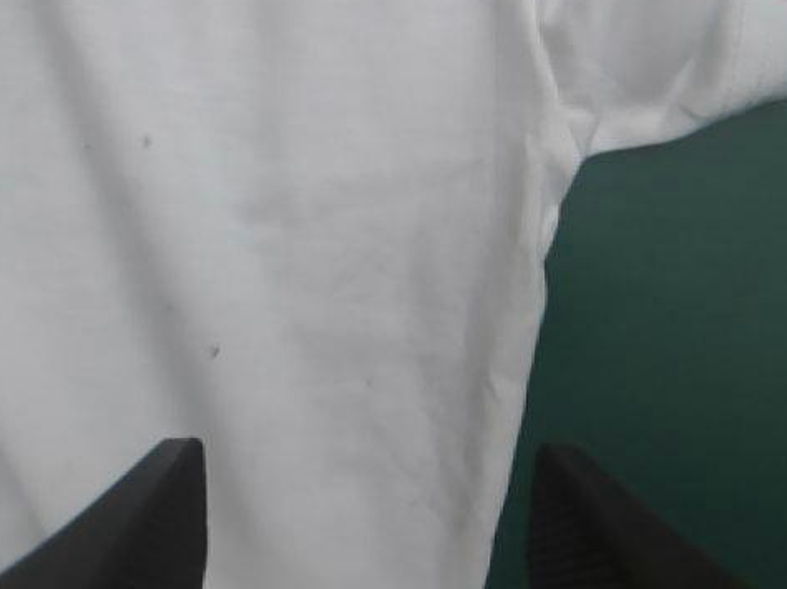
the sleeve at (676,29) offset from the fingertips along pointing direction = 0.100 meters
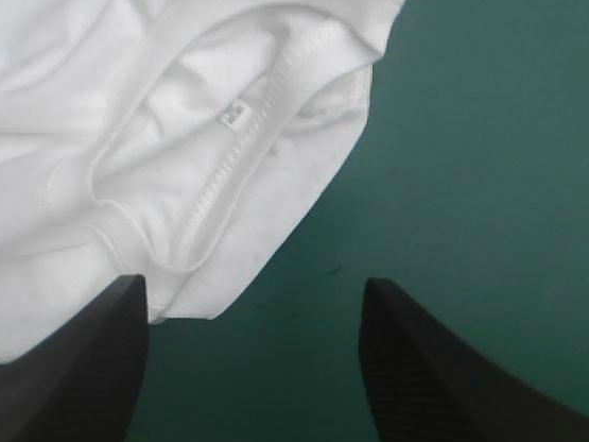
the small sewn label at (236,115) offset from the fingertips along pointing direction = 0.154 meters
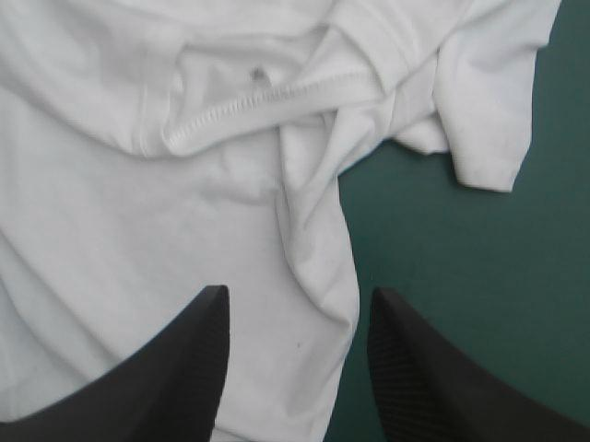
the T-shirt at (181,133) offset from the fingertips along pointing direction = 0.216 meters
